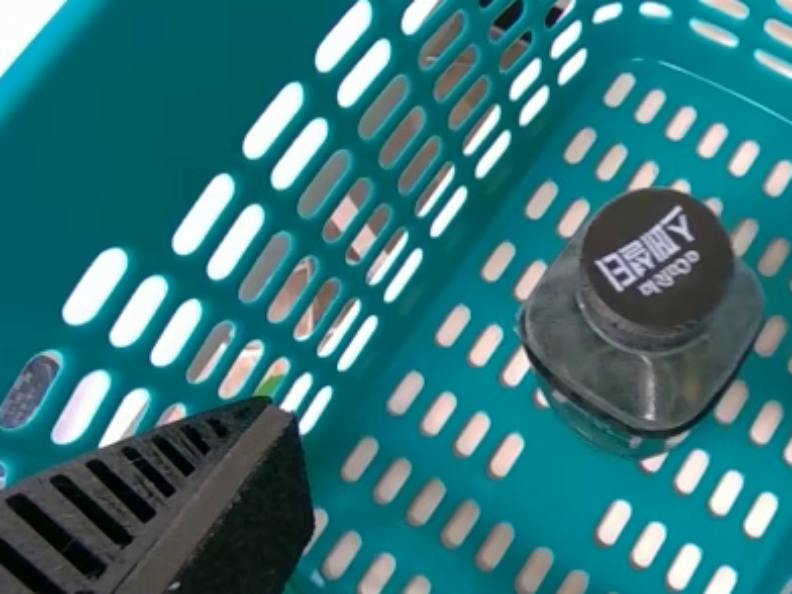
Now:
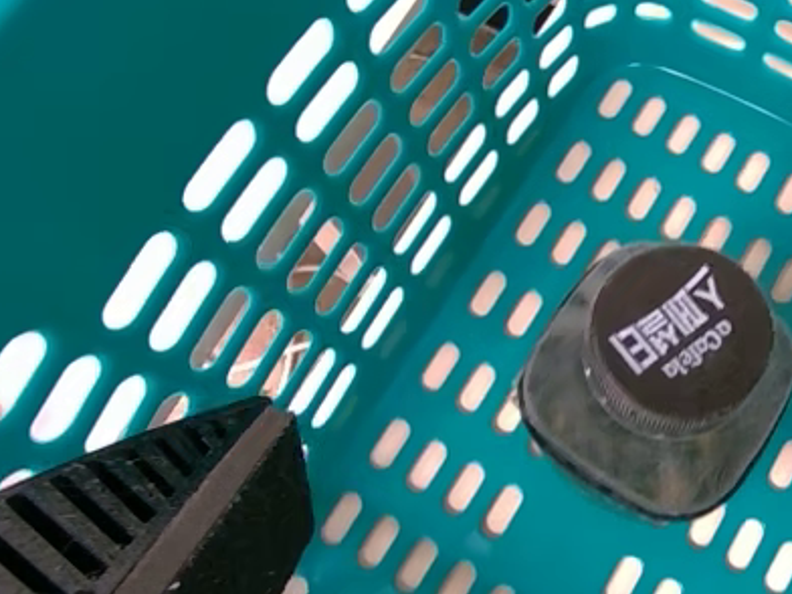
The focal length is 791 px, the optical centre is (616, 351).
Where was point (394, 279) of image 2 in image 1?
[415, 240]
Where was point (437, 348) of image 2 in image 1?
[451, 309]
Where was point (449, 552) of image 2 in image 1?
[456, 491]
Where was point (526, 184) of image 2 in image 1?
[536, 164]
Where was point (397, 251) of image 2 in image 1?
[418, 214]
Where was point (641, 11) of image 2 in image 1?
[644, 9]
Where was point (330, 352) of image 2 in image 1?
[356, 302]
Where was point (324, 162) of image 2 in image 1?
[359, 127]
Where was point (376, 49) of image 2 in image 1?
[407, 30]
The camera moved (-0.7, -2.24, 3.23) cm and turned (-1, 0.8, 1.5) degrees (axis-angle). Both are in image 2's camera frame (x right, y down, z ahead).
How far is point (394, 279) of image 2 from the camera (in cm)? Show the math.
Same point in image 1: (415, 240)
Lens distortion: small
With the camera's turn undone = (415, 240) rotated by (1, -0.8, -1.5) degrees = (400, 231)
Disparity in y = 231 - 279 = -48 px
Pixels from centre = 231 - 351 = -120 px
Depth = (focal length · move down - pixels from centre · move ahead) / disparity = (791 · (-2.24) - (-120) · 3.23) / (-48) = (-1771.84 - (-387.6)) / (-48) = -1384.24 / (-48) = 28.8 cm
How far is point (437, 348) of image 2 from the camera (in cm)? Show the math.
Same point in image 1: (451, 309)
Lens distortion: small
With the camera's turn undone = (451, 309) rotated by (1, -0.8, -1.5) degrees = (438, 299)
Disparity in y = 299 - 348 = -49 px
Pixels from centre = 299 - 351 = -52 px
Depth = (focal length · move down - pixels from centre · move ahead) / disparity = (791 · (-2.24) - (-52) · 3.23) / (-49) = (-1771.84 - (-167.96)) / (-49) = -1603.88 / (-49) = 32.7 cm
